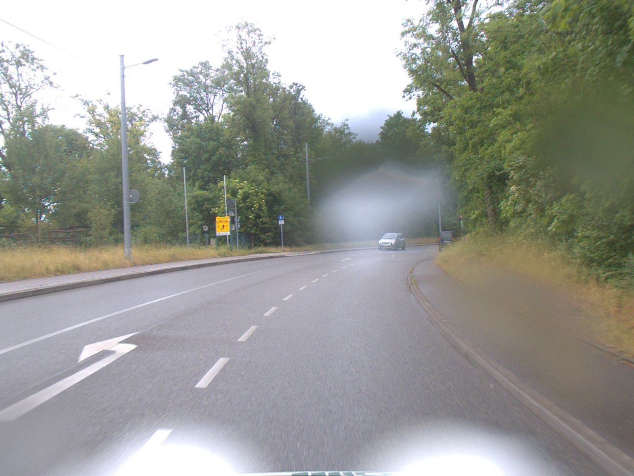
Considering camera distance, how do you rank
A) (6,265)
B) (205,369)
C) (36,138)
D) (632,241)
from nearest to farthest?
(205,369) < (632,241) < (6,265) < (36,138)

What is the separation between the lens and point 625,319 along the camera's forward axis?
778 centimetres

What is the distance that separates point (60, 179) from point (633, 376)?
31.1m

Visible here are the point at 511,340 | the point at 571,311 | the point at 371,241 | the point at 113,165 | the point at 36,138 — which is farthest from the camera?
the point at 371,241

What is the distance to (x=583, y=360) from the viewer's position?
23.1 ft

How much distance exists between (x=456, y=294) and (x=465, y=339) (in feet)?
20.0

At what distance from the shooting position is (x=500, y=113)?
19051mm

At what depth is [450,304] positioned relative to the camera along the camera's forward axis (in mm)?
13114

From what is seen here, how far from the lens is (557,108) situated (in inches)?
565

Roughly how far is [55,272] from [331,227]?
57.3m

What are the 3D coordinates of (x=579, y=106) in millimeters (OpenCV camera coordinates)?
(5116, -2437, 12517)

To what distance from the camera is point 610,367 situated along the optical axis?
261 inches

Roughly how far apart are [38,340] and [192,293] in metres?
7.39

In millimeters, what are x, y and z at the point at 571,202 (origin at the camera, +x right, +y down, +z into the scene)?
(5207, -703, 13162)

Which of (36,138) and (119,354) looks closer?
(119,354)

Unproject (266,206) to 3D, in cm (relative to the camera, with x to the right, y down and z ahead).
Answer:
(-436, -263, 5519)

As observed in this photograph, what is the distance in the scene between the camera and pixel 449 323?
10.6m

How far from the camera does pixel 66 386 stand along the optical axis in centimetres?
633

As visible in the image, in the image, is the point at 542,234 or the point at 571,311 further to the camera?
the point at 542,234

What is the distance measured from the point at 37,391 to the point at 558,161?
11.3 m

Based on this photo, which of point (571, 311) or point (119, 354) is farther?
point (571, 311)

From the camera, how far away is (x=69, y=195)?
110 ft

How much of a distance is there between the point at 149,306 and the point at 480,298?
7.04 metres
